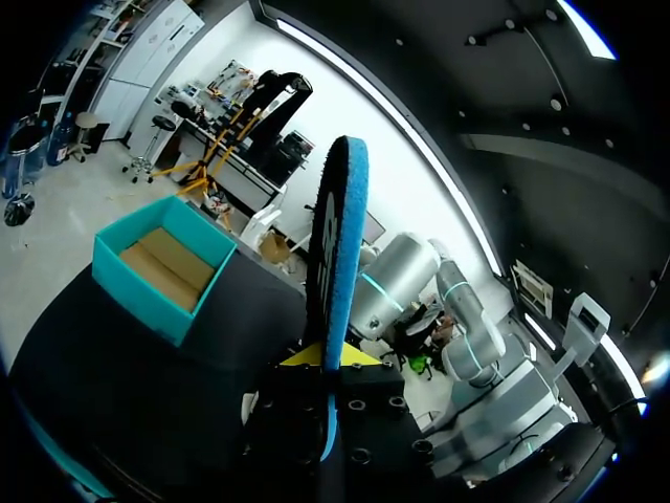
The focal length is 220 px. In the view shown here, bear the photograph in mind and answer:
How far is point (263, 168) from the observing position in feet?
8.01

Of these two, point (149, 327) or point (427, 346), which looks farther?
point (427, 346)

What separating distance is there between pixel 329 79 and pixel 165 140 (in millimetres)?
2298

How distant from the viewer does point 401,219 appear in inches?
131.98

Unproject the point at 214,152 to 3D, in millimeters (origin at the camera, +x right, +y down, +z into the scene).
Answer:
(-1660, -1456, 2512)

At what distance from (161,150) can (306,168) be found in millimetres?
1998

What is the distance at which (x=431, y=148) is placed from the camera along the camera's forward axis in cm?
252.6

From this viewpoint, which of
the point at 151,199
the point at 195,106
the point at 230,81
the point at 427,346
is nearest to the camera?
the point at 151,199

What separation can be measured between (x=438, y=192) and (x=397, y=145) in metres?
1.04

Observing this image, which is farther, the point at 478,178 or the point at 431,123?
the point at 478,178

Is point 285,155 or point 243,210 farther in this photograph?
point 243,210

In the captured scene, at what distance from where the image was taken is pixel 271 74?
5.675 feet

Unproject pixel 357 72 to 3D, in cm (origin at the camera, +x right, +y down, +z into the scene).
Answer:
(28.9, -219.3, 194.9)

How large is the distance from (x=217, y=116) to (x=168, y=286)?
2.95 m

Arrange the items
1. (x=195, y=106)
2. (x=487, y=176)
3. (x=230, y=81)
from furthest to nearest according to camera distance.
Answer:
(x=487, y=176), (x=230, y=81), (x=195, y=106)

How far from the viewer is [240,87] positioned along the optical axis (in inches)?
87.96

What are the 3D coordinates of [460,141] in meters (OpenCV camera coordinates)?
(1.788, -1.620, 2.437)

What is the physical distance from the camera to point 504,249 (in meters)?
3.35

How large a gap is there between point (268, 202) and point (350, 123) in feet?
5.26

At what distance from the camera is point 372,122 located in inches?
105.17

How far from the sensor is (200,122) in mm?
2065

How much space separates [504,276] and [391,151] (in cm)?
345.5

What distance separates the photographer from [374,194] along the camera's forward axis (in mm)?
3131
